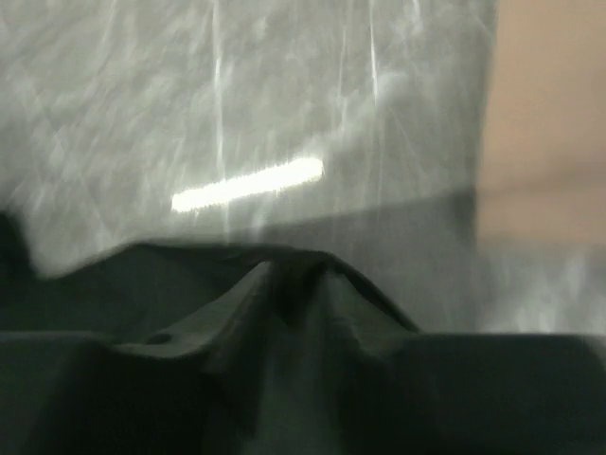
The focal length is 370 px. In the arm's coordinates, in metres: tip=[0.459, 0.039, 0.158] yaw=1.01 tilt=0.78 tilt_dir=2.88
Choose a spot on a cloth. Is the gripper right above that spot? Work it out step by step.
Cloth: at (94, 284)
Where the gripper would land: (357, 226)
Error right in the picture ~ -0.246 m
Error up in the picture ~ -0.063 m
Picture right, in the arm's axes = (cos(yaw), sin(yaw)) = (cos(1.01), sin(1.01)) = (0.532, 0.847)
Picture up, in the arm's axes = (-sin(yaw), cos(yaw)) = (-0.847, 0.532)
Move = error right * picture right + error up * picture up = -0.246 * (0.532, 0.847) + (-0.063) * (-0.847, 0.532) = (-0.078, -0.242) m
Goal = tip + move = (0.459, 0.039) + (-0.078, -0.242) = (0.381, -0.203) m
Length of the move = sqrt((-0.078)**2 + (-0.242)**2) = 0.254 m
Lined up (within 0.02 m)? 0.254 >= 0.02, so no
